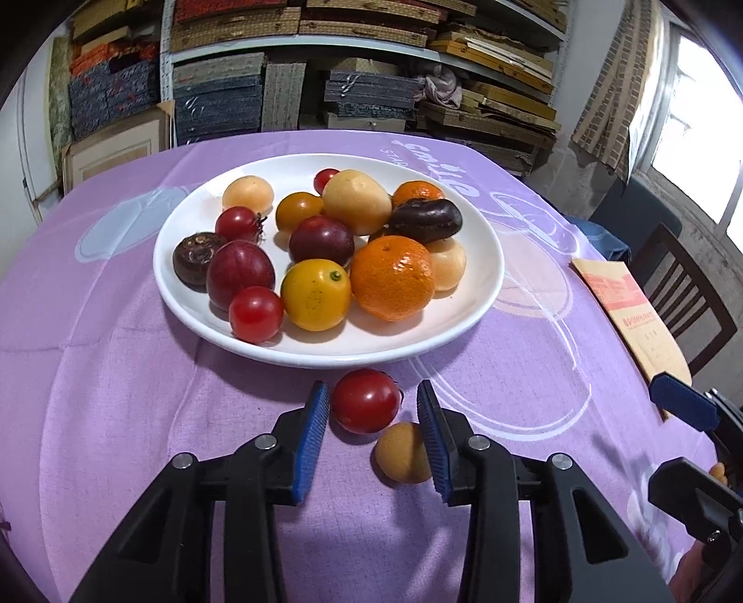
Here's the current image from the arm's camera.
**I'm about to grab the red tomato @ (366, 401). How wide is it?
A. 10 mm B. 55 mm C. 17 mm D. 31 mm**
D. 31 mm

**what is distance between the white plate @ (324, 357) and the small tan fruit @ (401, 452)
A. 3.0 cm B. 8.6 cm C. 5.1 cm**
C. 5.1 cm

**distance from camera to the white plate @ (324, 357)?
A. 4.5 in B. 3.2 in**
A. 4.5 in

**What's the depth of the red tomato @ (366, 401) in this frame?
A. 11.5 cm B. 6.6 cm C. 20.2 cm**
A. 11.5 cm

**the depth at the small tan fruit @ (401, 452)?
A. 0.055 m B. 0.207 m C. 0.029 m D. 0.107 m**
D. 0.107 m

